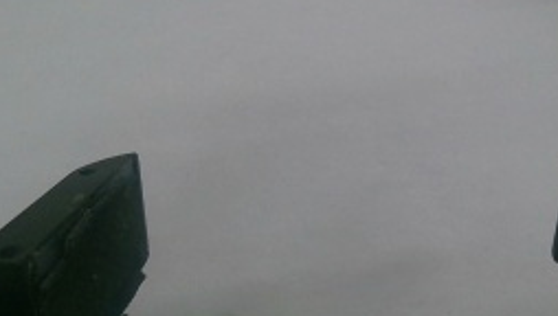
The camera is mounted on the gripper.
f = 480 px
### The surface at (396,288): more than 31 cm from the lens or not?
Nope

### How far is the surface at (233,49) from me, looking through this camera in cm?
18.6

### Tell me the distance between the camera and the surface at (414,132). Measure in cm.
16.1

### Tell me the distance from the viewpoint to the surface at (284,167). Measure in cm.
15.5

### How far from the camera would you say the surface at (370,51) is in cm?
18.3

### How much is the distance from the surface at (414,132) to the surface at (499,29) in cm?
6.6

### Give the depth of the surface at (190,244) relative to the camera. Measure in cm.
14.1

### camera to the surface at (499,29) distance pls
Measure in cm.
18.7

